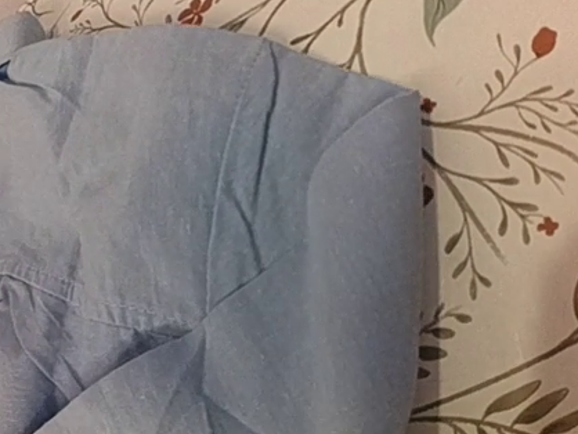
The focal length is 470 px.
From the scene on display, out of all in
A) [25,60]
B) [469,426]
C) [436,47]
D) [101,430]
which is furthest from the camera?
[25,60]

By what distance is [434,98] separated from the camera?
0.10 m

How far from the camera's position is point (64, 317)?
151 millimetres

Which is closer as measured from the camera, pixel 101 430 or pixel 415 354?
pixel 415 354

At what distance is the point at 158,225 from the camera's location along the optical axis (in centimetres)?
13.7

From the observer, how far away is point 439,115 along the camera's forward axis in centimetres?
10.4

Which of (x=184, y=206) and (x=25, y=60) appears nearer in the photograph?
(x=184, y=206)

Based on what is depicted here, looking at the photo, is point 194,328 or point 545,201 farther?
point 194,328

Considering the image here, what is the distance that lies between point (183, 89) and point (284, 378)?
0.09 meters

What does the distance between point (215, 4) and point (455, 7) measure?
8.4cm

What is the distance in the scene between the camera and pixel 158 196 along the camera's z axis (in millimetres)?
139

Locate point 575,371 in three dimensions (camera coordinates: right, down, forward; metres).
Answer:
(0.056, 0.030, 0.077)

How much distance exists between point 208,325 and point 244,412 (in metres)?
0.03

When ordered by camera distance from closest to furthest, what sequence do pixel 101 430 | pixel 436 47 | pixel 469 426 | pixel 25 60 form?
1. pixel 469 426
2. pixel 436 47
3. pixel 101 430
4. pixel 25 60

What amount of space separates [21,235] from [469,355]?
0.562 ft

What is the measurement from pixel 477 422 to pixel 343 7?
112 mm

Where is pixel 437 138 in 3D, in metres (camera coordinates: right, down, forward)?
(0.034, -0.018, 0.103)

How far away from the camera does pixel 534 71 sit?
94 millimetres

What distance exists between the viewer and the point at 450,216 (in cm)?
9.8

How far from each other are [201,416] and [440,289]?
0.07m

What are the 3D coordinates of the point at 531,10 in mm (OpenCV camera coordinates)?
(57, -52, 97)

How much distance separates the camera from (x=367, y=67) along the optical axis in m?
0.12

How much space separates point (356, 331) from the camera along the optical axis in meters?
0.10
